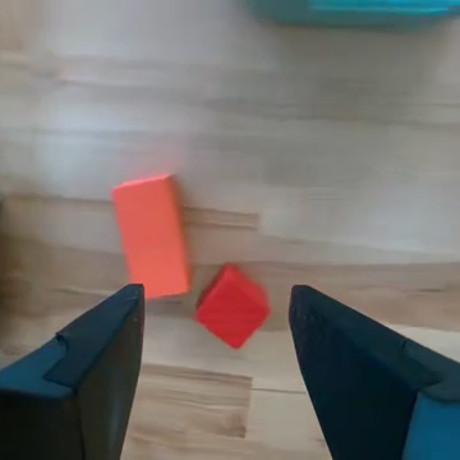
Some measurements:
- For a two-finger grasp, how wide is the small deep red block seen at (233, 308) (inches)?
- Maybe 1.3in.
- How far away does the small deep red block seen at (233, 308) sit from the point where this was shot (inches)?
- Roughly 8.5in.
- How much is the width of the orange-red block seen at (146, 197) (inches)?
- That'd be about 1.2in.
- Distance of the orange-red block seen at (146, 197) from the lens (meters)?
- About 0.201m from the camera.
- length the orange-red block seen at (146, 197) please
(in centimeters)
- 5.9cm end to end.
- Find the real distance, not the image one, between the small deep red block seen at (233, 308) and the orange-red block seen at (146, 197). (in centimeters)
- They're about 7.3cm apart.
